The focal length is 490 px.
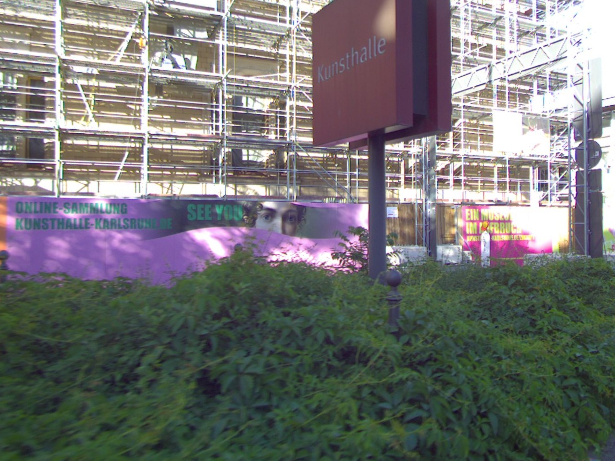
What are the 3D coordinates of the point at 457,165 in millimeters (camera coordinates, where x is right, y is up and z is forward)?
(7344, 3041, 23582)

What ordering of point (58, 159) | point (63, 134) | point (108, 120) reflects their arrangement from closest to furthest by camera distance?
point (58, 159) → point (63, 134) → point (108, 120)

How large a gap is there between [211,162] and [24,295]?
1018 centimetres

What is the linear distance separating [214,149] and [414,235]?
8.85m

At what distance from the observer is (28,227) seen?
9880 millimetres

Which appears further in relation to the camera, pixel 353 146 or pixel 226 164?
pixel 226 164

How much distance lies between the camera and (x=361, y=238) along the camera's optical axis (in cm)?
1363

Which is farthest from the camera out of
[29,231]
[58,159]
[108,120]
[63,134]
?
[108,120]

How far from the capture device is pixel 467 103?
2044cm

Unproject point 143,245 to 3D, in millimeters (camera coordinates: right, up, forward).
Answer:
(-3615, -314, 10853)

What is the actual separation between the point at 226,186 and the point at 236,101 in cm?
336

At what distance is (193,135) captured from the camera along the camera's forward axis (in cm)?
1629

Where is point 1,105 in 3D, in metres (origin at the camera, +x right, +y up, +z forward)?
(-9.02, 3.55, 14.31)

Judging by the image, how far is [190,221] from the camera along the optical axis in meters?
11.3

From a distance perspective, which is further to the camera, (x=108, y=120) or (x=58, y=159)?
(x=108, y=120)

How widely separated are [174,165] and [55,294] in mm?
7060

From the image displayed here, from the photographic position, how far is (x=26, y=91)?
16.5m

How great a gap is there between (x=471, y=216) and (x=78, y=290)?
1142 cm

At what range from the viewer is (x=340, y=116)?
4.77 metres

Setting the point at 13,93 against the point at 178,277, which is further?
the point at 13,93

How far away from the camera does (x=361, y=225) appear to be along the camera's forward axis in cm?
1362

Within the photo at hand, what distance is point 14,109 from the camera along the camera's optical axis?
16.2 metres

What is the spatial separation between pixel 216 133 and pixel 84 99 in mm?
4990
